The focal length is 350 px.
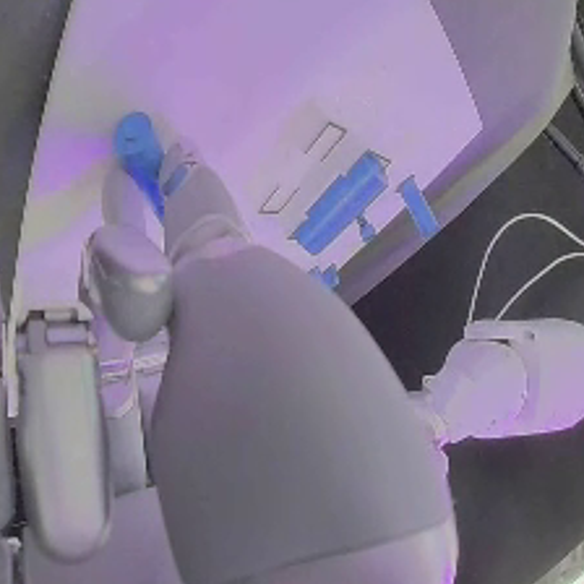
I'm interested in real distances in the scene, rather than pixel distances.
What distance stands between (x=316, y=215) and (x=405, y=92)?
79 mm

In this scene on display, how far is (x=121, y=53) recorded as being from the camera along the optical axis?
0.083 m

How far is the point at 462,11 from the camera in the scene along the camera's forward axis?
0.163 metres

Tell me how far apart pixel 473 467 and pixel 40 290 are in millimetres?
1082

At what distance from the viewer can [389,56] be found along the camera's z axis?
157 millimetres

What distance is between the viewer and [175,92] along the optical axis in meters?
0.107

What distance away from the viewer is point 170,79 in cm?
10.1

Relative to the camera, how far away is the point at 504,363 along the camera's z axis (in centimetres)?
36.2

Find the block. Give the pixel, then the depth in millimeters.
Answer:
(342, 196), 191 millimeters

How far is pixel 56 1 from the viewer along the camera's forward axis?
6.3cm

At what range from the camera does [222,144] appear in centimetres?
14.2

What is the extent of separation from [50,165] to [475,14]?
0.225m

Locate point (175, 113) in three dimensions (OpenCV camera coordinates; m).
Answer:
(-0.040, -0.051, 0.114)

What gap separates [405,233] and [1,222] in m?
0.531

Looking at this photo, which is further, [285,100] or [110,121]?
[285,100]

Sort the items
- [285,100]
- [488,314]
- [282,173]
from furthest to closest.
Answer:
[488,314] → [282,173] → [285,100]

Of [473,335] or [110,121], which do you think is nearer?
[110,121]

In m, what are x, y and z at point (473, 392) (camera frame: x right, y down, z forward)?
(0.203, 0.088, 0.369)
